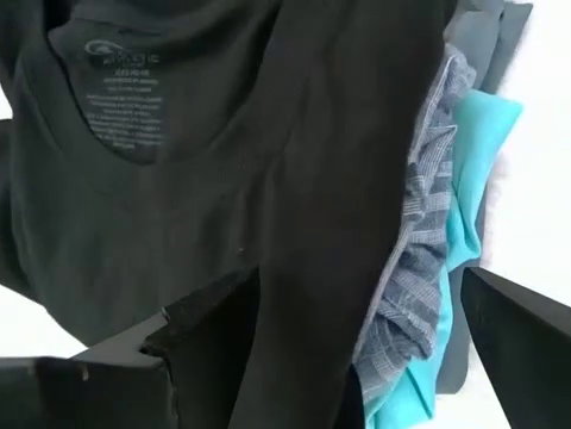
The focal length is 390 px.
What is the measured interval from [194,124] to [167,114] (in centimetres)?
1.7

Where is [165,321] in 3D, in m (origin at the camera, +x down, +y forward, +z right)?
(0.019, 0.072, -0.021)

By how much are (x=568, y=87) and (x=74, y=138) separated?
0.265 m

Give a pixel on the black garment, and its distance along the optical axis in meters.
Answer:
(180, 155), 0.153 meters

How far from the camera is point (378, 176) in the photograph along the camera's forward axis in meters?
0.103

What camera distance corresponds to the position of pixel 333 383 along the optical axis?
0.106 m

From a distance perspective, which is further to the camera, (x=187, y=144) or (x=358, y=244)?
(x=187, y=144)

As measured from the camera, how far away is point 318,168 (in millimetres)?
111

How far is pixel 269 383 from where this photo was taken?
114 millimetres

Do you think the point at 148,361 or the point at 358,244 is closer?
the point at 148,361

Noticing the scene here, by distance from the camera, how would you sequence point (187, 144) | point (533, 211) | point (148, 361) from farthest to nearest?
point (533, 211), point (187, 144), point (148, 361)

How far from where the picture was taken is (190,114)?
5.90 inches

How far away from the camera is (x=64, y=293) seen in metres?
0.201

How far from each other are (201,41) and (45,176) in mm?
115

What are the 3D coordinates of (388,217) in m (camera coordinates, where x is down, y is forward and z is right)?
(0.001, 0.103, 0.028)

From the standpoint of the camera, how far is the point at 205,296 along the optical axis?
83 mm

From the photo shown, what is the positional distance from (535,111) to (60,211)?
0.267 meters

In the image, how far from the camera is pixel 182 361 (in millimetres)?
63
